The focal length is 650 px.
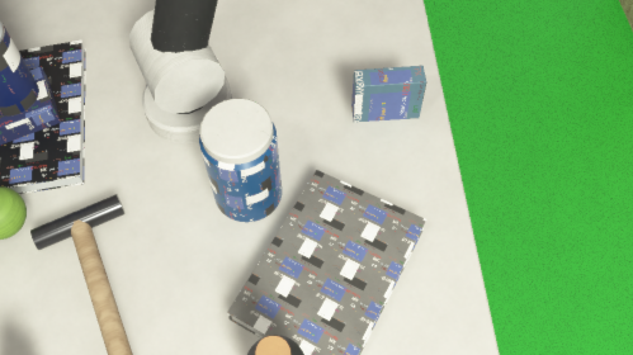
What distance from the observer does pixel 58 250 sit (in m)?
0.757

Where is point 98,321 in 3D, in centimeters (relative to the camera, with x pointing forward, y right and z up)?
(69.5, -23.6, -15.7)

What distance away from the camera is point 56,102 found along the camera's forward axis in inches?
33.30

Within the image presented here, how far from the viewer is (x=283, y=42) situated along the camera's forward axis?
3.019 ft

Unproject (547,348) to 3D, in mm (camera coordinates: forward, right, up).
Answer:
(1493, 479, -357)

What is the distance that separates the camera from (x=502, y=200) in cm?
167.1

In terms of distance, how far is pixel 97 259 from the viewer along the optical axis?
2.389 feet

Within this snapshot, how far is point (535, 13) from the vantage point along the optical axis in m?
1.982

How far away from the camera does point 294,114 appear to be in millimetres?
856

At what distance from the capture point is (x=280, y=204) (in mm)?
789

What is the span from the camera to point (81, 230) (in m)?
0.743

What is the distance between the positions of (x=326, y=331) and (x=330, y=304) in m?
0.028

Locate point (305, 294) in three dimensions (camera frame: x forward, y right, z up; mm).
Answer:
(708, -14, -124)
